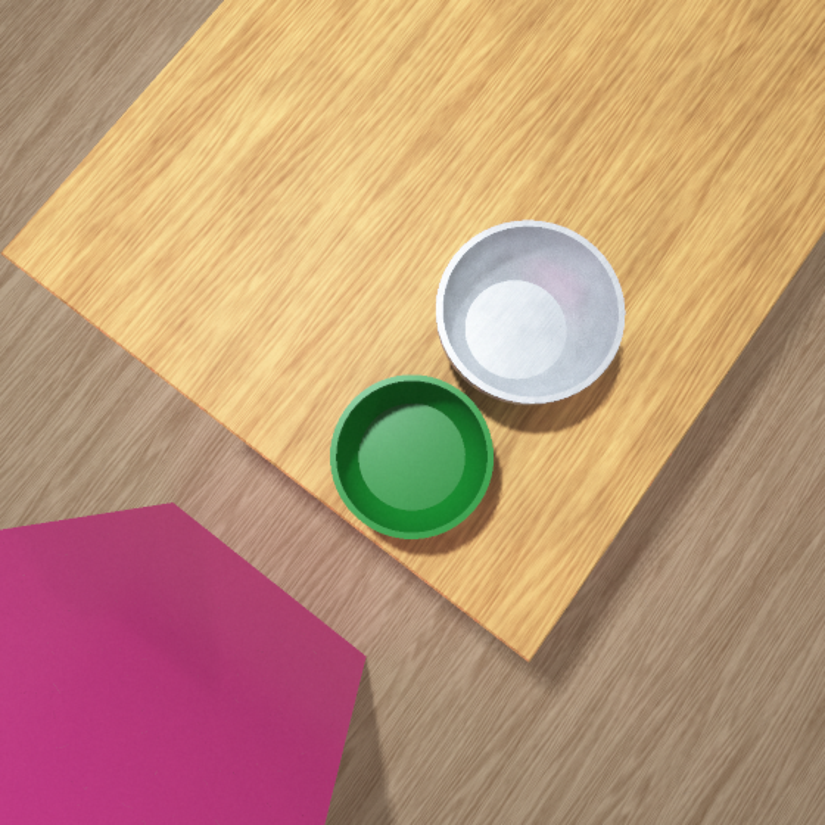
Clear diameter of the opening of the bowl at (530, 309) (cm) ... 11.7 cm
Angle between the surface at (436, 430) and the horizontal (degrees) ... 0°
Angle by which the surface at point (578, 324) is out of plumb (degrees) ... 44°
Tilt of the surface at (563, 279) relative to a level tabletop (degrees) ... 53°
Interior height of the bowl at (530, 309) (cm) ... 4.5 cm
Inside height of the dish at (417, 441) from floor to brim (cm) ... 3.8 cm
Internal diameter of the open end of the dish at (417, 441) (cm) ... 9.9 cm
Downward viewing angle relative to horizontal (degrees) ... 84°
